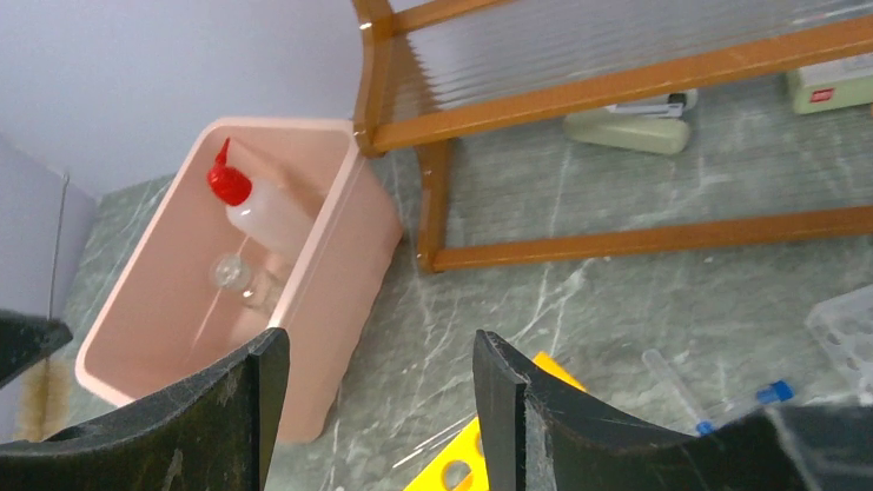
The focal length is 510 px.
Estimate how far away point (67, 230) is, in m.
0.821
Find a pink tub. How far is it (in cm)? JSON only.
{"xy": [172, 323], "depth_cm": 53.0}
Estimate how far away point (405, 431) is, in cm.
45.6
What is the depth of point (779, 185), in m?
0.405
